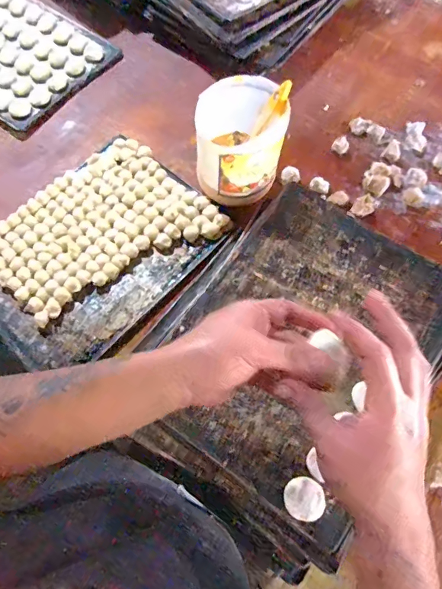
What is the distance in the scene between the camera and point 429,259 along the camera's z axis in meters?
0.678

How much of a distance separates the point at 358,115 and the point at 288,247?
0.398 meters

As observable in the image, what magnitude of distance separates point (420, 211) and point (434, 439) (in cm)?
40.2

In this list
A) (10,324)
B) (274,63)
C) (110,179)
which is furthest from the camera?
(274,63)

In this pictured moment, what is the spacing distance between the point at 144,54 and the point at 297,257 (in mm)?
612

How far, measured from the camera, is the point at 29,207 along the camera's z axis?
0.720m

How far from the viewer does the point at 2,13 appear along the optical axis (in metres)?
0.952

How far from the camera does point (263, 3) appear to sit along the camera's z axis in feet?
2.795

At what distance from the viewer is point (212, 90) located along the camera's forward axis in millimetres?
654

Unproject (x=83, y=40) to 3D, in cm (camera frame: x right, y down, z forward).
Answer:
(-32.8, -60.2, 92.5)

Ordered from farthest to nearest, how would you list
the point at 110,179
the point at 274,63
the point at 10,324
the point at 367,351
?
the point at 274,63 > the point at 110,179 > the point at 10,324 > the point at 367,351

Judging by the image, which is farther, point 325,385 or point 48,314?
point 48,314

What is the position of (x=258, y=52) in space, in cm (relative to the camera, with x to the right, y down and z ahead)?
(7.2, -50.5, 85.6)

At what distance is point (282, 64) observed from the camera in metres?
0.888

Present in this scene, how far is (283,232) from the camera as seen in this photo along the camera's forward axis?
692 mm

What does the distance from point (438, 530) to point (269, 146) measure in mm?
593

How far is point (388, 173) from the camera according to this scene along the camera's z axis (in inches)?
30.84

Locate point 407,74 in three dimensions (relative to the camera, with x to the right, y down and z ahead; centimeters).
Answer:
(39.8, -47.9, 93.1)

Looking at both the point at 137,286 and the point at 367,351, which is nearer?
the point at 367,351

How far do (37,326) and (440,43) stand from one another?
106.5cm

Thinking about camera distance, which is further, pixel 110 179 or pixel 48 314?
pixel 110 179

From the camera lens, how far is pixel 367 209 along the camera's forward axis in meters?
0.757

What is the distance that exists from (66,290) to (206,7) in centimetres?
66.3
